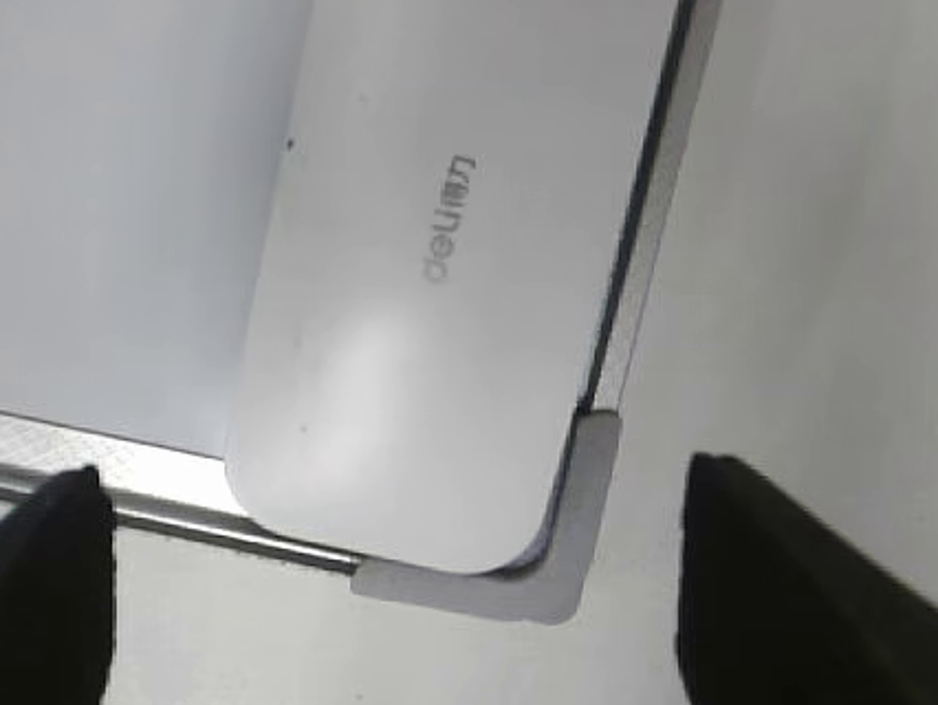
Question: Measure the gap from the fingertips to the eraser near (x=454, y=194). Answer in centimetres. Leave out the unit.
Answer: 9.3

